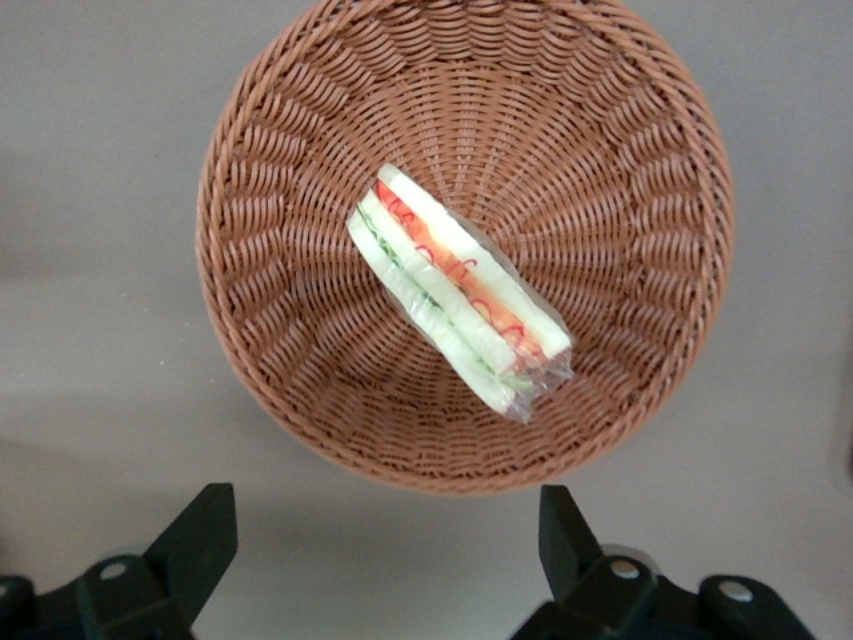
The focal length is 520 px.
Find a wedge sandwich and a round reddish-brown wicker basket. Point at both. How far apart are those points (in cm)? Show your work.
Wedge sandwich: pixel (456, 302), depth ≈ 24.2 cm
Round reddish-brown wicker basket: pixel (287, 148), depth ≈ 29.8 cm
Difference across the image ≈ 13.2 cm
Depth difference = 29.8 - 24.2 = 5.6 cm
Distance = sqrt(difference across the image^2 + depth difference^2) = sqrt(13.2^2 + 5.6^2) = 14.3 cm
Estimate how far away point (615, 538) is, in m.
0.397
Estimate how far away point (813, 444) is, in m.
0.371
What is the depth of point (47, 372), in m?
0.365
